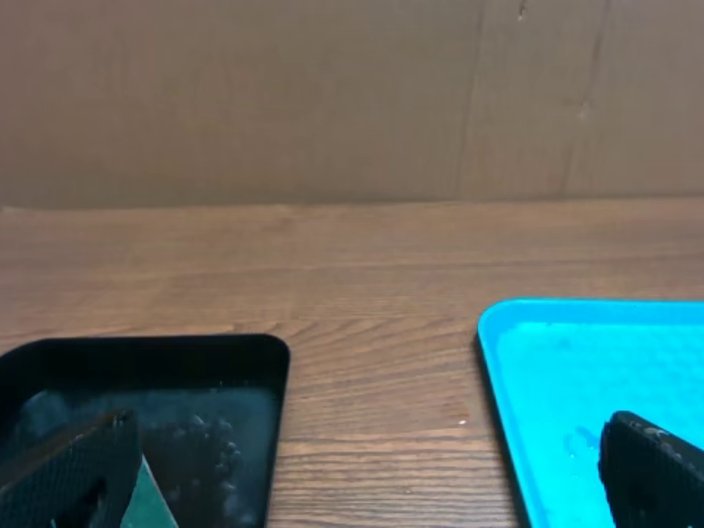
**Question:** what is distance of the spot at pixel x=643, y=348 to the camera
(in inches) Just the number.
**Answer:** 14.1

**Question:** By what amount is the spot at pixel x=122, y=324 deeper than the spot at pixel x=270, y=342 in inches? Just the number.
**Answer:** 3.6

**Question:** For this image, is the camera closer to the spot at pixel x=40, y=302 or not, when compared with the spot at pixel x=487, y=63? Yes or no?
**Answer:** Yes.

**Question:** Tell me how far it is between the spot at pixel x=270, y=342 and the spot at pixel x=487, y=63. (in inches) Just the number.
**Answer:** 16.3

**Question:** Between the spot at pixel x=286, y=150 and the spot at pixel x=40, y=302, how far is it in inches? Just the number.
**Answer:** 12.2

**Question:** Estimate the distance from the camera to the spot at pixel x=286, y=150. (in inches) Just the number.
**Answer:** 23.5

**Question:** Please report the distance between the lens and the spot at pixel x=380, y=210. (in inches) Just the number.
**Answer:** 23.7

